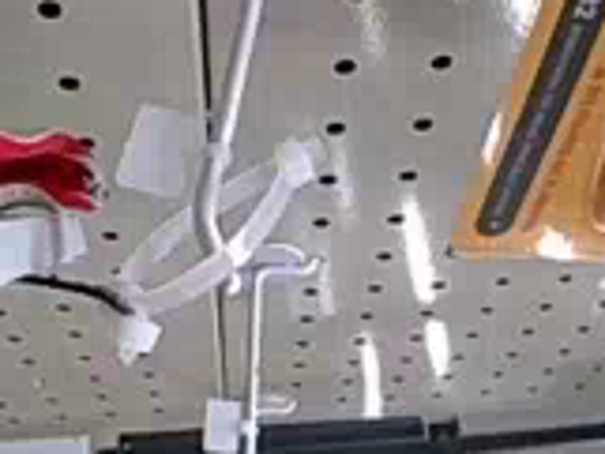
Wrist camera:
### Is a hook in the frame? Format: JSON
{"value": true}

### What is the direct line distance between the point at 73,444 and the point at 178,388 in inches? Format: JSON
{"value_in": 33.6}

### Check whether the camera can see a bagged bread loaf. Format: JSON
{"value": false}

